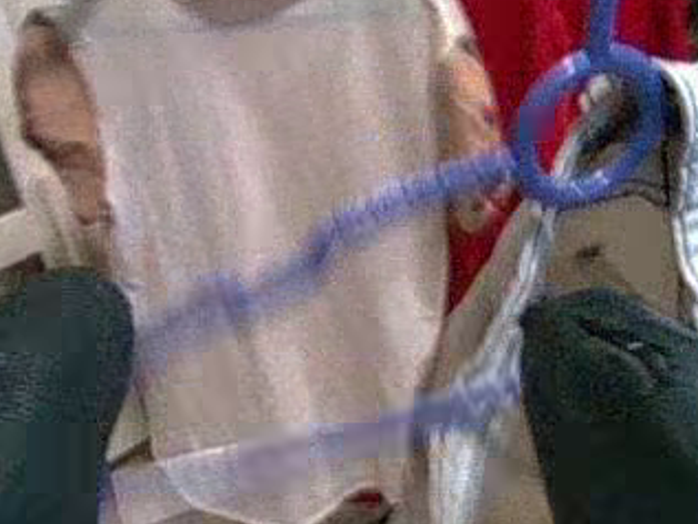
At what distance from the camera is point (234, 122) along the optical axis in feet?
2.320

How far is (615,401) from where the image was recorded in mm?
83

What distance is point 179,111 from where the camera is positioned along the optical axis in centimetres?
70.5

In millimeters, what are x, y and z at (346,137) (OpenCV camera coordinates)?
(-2, -98, 712)

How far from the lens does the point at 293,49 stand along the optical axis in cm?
67.1

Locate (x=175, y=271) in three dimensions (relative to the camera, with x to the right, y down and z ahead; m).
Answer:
(-0.153, 0.009, 0.780)

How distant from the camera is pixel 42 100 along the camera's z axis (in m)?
0.705

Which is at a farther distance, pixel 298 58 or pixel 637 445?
pixel 298 58

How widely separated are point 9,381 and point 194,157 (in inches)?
26.14

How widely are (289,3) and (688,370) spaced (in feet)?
1.979

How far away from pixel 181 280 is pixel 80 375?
71.4 cm

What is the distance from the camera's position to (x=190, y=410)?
86.5 centimetres

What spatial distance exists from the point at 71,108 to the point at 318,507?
1.540 feet

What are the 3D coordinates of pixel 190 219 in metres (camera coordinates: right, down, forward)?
(-0.134, -0.036, 0.751)

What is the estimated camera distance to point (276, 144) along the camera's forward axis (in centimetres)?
71.7

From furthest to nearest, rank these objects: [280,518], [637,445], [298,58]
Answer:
[280,518] > [298,58] > [637,445]

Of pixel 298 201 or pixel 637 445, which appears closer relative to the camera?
pixel 637 445

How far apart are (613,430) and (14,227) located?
3.410 feet

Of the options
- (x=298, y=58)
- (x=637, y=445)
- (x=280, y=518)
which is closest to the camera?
(x=637, y=445)

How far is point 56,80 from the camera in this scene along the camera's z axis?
701 millimetres

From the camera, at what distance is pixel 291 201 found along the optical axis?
2.437 feet

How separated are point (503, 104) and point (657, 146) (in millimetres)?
455
